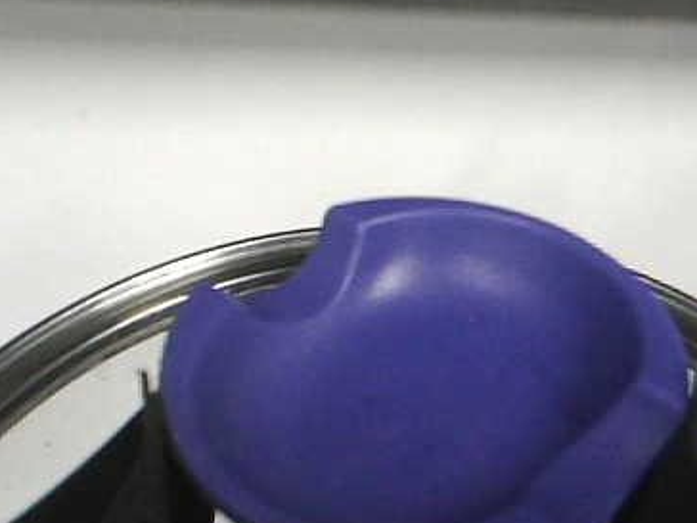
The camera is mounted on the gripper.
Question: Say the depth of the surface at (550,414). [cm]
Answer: Roughly 11.4 cm.

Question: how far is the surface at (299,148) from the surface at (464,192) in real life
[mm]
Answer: Roughly 85 mm.

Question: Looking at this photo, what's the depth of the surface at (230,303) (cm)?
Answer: Roughly 11.9 cm.

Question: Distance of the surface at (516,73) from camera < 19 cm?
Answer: No.

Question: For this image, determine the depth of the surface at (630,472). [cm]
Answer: Roughly 10.2 cm.

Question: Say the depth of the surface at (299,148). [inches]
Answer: Roughly 16.8 in.

